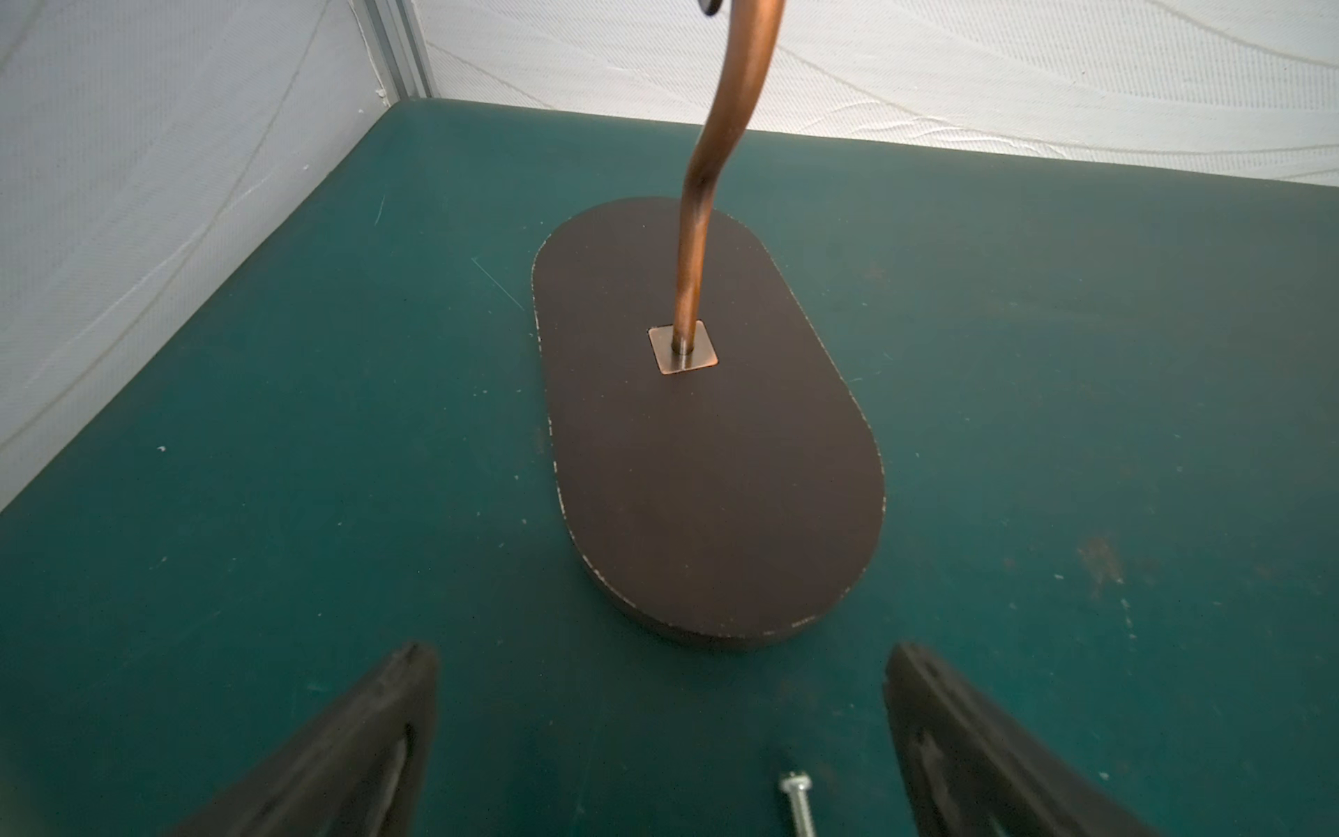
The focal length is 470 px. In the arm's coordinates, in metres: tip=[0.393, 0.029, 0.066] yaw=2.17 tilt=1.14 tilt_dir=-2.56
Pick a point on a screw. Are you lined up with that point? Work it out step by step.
Screw: at (797, 782)
Where the gripper would land if lowered straight down: (661, 713)
Gap right in the image ≈ 0.038 m
Gap up in the image ≈ -0.016 m
Image right, in the arm's axes = (cos(yaw), sin(yaw)) = (cos(2.17), sin(2.17)) = (-0.564, 0.826)
Image up, in the arm's axes = (-sin(yaw), cos(yaw)) = (-0.826, -0.564)
Move = gap right * image right + gap up * image up = 0.038 * (-0.564, 0.826) + (-0.016) * (-0.826, -0.564) = (-0.008, 0.040) m
Goal = tip + move = (0.393, 0.029) + (-0.008, 0.040) = (0.385, 0.069) m
Distance to move = sqrt((-0.008)^2 + 0.040^2) = 0.041 m
Lined up (within 0.02 m)? 0.041 >= 0.02, so no
